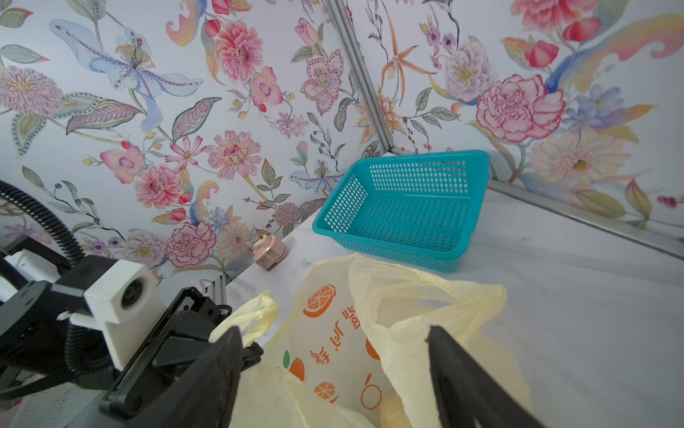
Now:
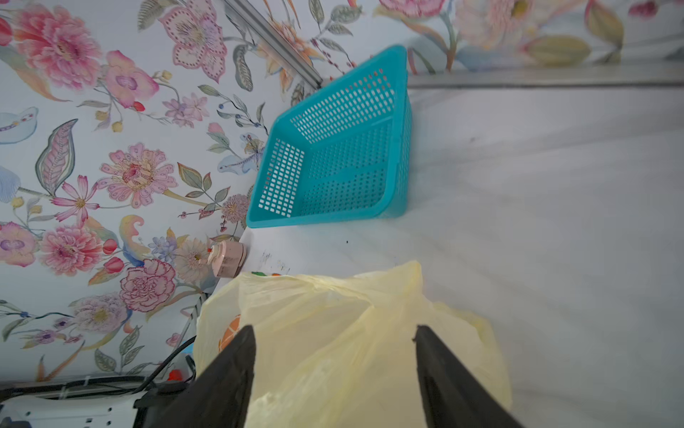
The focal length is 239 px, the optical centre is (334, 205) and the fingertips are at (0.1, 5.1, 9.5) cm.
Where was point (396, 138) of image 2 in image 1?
[473, 213]
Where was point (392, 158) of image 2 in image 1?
[468, 225]
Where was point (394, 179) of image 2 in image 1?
[467, 240]
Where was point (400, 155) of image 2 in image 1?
[473, 225]
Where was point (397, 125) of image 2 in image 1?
[476, 205]
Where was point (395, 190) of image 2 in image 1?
[466, 248]
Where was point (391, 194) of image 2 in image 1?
[463, 249]
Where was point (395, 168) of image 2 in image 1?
[470, 233]
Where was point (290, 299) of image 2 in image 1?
[400, 280]
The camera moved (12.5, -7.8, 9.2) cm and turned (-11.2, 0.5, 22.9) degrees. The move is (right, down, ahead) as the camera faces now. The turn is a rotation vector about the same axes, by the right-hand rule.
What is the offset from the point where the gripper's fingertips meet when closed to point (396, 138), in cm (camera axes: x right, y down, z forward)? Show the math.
Same point in image 1: (473, 213)
Lens distortion: small
With the camera's turn undone = (473, 213) rotated by (11.2, -0.5, -22.9) degrees = (458, 111)
Parallax in x = 458 - 396 = 62 px
Pixels from centre = 458 - 334 = 124 px
Depth = (focal length * move right - pixels from centre * move ahead) / parallax = (239 * 12.5 - 124 * 9.2) / 62 = (2987.5 - 1140.8) / 62 = 1846.7 / 62 = 29.8 cm
Right of the camera: about 7.8 cm
Down from the camera: about -7.8 cm
From the fingertips = (right, down, depth) - fingertips = (7.8, -7.8, 29.8) - (0.1, 5.1, 9.5) = (7.7, -12.9, 20.3) cm
Between the fingers? no
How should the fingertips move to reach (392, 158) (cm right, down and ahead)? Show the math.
Same point in image 1: (468, 225)
Lens distortion: small
With the camera's turn undone = (468, 225) rotated by (11.2, -0.5, -22.9) degrees = (456, 125)
Parallax in x = 456 - 392 = 64 px
Pixels from centre = 456 - 334 = 122 px
Depth = (focal length * move right - pixels from centre * move ahead) / parallax = (239 * 12.5 - 122 * 9.2) / 64 = (2987.5 - 1122.4) / 64 = 1865.1 / 64 = 29.1 cm
Right of the camera: about 7.2 cm
Down from the camera: about -5.4 cm
From the fingertips = (right, down, depth) - fingertips = (7.2, -5.4, 29.1) - (0.1, 5.1, 9.5) = (7.1, -10.5, 19.6) cm
Between the fingers? no
